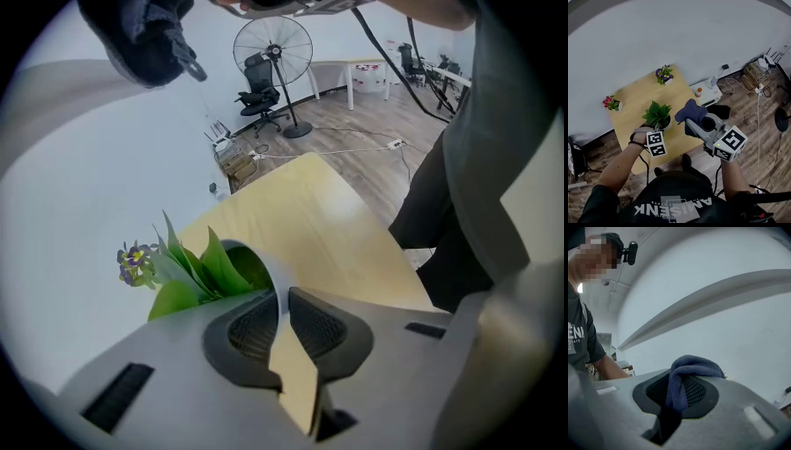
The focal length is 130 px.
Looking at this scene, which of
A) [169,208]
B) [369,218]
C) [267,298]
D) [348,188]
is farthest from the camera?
[169,208]

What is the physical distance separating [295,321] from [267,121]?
248.8cm

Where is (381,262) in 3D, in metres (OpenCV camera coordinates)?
(0.158, 0.061, 0.180)

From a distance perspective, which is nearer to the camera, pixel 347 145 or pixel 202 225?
pixel 202 225

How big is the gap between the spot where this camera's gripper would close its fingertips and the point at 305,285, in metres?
0.10

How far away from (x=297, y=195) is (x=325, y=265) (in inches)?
5.90

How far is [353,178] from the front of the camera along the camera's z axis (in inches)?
40.83

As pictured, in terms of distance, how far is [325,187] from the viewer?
0.26 m

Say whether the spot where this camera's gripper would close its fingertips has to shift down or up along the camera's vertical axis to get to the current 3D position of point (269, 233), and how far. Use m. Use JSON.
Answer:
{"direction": "up", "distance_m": 0.034}

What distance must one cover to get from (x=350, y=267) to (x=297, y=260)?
0.09 m

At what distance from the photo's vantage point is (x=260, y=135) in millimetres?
1850

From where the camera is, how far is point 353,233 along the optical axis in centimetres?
21.0

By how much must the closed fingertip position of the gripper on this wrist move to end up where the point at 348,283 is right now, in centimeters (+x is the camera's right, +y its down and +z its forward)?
(9.4, 3.8, 7.3)

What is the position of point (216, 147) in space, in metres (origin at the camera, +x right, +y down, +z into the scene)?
(-0.785, -0.911, 1.360)

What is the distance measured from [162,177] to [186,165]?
0.32m

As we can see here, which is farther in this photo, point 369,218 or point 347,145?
point 347,145

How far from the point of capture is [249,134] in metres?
2.00

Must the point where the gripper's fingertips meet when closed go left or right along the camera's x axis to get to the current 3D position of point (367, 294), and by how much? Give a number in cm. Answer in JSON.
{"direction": "right", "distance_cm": 12.1}

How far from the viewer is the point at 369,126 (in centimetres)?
125.2

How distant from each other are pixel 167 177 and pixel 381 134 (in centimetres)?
200.5

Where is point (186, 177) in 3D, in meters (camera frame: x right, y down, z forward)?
(-0.612, -0.297, 0.715)

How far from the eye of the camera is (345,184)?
0.836ft

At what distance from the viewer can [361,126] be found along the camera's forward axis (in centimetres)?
128.9

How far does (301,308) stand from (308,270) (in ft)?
0.41

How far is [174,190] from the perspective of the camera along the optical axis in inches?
22.61

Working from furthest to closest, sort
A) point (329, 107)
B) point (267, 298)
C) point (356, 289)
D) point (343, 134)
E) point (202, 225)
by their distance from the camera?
point (329, 107) > point (343, 134) > point (202, 225) > point (356, 289) > point (267, 298)

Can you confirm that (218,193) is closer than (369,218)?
No
